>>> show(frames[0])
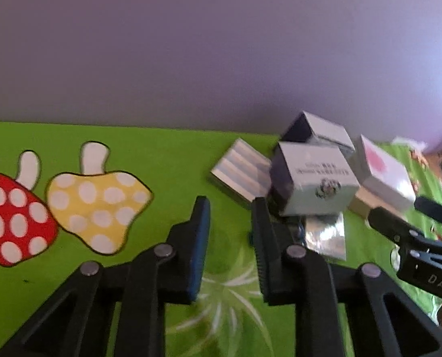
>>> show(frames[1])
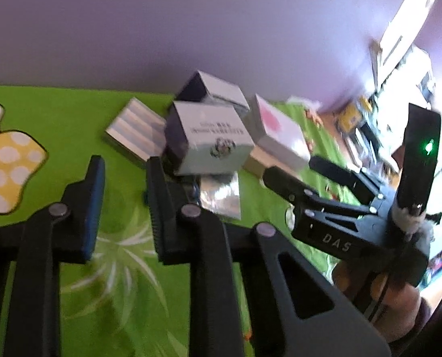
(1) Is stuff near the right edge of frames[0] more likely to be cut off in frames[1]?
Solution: no
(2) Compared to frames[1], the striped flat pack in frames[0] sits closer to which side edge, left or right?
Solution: right
